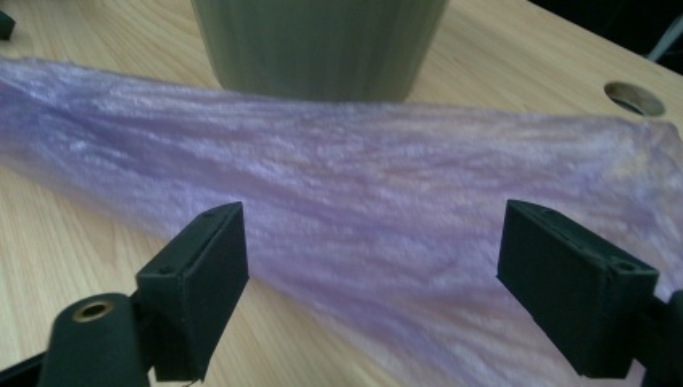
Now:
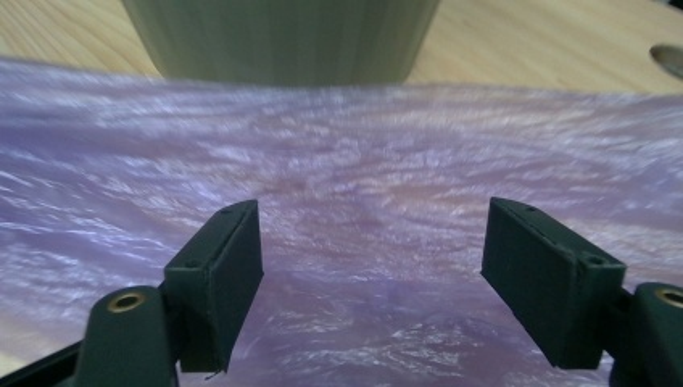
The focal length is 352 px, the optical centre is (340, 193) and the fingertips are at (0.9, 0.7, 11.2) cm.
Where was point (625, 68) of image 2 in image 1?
[582, 99]
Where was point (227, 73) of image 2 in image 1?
[279, 88]
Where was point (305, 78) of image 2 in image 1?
[330, 92]
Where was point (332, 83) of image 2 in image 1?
[347, 99]
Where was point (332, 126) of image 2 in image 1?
[346, 127]
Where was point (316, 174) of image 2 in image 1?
[335, 160]
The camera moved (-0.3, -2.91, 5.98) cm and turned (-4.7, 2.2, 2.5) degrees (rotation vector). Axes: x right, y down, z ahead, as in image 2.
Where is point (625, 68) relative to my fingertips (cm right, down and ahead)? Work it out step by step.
Same point in image 1: (582, 99)
Lens distortion: small
With the camera's turn undone = (582, 99) rotated by (4.7, -2.2, -2.5) degrees = (564, 60)
Shift in x = 564 - 625 = -61 px
Pixels from centre = 564 - 340 = 224 px
Depth = (focal length * move right - pixels from centre * move ahead) / shift = (352 * (-0.3) - 224 * 5.98) / (-61) = (-105.6 - 1339.52) / (-61) = -1445.12 / (-61) = 23.7 cm
Right of the camera ~ 19.4 cm
Down from the camera ~ -8.6 cm
From the fingertips = (right, down, depth) - fingertips = (19.4, -8.6, 23.7) - (0.9, 0.7, 11.2) = (18.5, -9.3, 12.5) cm
Is that point where the fingertips would close? no
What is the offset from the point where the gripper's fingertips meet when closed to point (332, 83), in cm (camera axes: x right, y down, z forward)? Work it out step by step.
Same point in image 1: (347, 99)
Lens distortion: small, but the point shifts too little to triangulate reliably
Depth by eye ~ 17.2 cm
Right of the camera = (x - centre x) * depth / focal length = (332 - 340) * 17.2 / 352 = -0.4 cm
Down from the camera = (y - centre y) * depth / focal length = (83 - 193) * 17.2 / 352 = -5.4 cm
From the fingertips = (right, down, depth) - fingertips = (-0.4, -5.4, 17.2) - (0.9, 0.7, 11.2) = (-1.3, -6.1, 6.0) cm
Is that point where the fingertips would close? no
